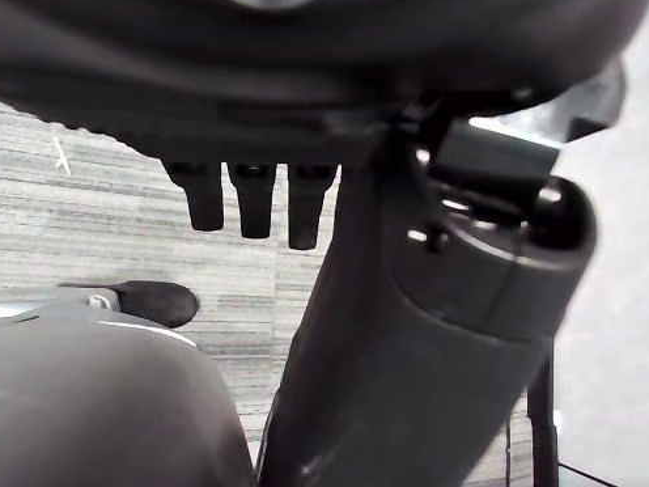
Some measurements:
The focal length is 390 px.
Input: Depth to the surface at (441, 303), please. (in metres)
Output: 0.059
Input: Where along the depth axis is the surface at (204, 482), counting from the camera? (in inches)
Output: 4.8
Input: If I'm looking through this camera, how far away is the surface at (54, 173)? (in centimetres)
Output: 56.4
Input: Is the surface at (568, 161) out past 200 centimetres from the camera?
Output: no
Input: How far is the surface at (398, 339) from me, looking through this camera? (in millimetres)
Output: 63
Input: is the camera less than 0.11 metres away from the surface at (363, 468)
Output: yes
